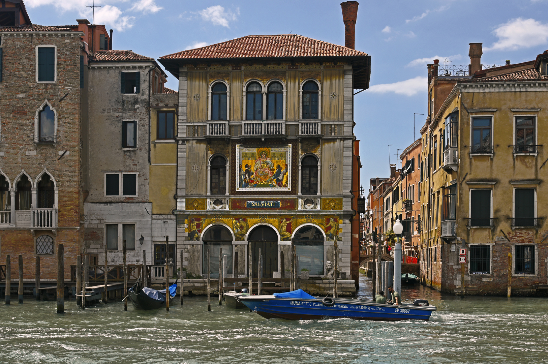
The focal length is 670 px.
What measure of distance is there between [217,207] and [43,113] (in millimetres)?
8659

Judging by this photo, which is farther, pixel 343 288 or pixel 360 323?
pixel 343 288

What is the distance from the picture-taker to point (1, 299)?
27.2 metres

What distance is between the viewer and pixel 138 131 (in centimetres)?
2952

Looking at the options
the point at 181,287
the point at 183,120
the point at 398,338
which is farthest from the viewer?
the point at 183,120

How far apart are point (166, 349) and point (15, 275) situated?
16.1 m

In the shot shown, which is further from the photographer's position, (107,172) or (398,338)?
(107,172)

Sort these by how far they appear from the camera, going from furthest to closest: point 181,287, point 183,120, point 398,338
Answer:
point 183,120 → point 181,287 → point 398,338

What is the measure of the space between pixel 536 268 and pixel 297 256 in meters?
10.6

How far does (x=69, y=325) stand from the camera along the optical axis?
1959 centimetres

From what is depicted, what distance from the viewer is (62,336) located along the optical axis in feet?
57.9

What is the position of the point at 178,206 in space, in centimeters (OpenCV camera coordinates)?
(-411, 107, 2877)

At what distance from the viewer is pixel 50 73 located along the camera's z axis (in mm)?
28984

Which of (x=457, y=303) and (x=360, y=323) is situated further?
(x=457, y=303)

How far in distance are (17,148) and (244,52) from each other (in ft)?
34.8

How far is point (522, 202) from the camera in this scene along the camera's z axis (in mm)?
28219

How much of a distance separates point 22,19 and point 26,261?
36.3ft

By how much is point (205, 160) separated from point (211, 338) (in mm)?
12411

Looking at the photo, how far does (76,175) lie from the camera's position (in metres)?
28.7

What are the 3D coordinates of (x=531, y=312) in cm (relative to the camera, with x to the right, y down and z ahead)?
(863, 438, 2238)

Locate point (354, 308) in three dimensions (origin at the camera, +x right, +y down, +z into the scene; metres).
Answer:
(2.39, 3.73, 19.77)

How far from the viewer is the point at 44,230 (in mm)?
28500

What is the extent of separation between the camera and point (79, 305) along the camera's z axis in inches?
943
